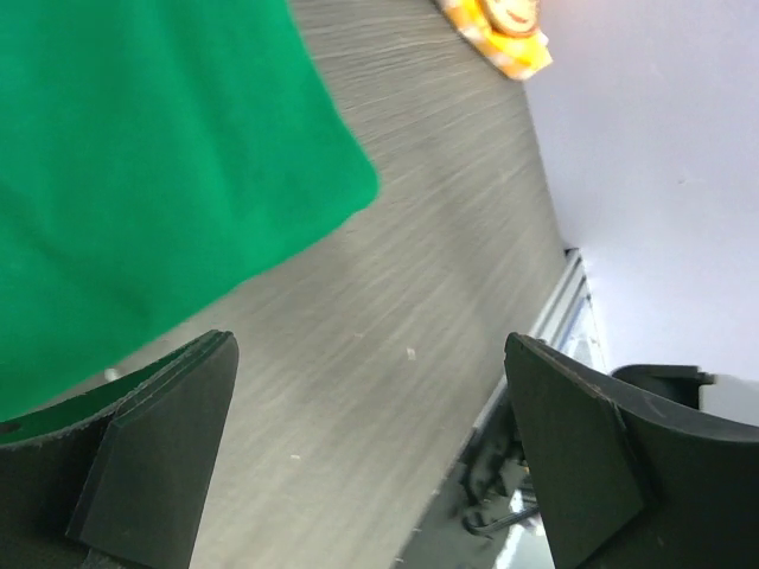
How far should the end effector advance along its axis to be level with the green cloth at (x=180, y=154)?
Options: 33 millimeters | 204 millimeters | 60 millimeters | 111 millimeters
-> 60 millimeters
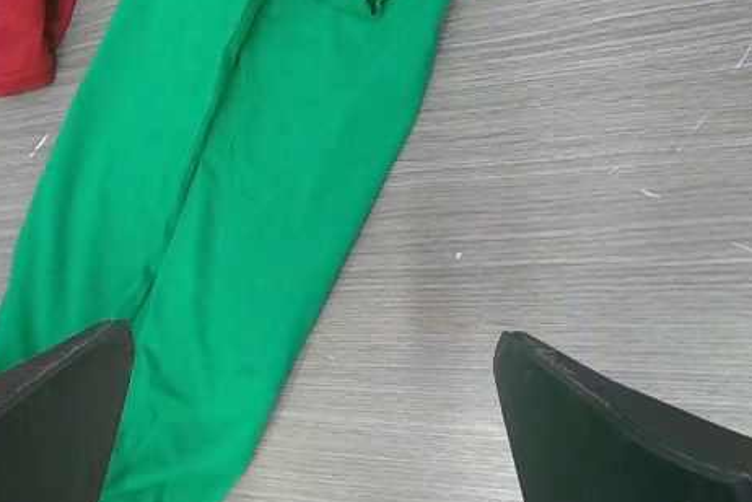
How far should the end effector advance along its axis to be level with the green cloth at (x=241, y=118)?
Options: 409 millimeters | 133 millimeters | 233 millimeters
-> 233 millimeters
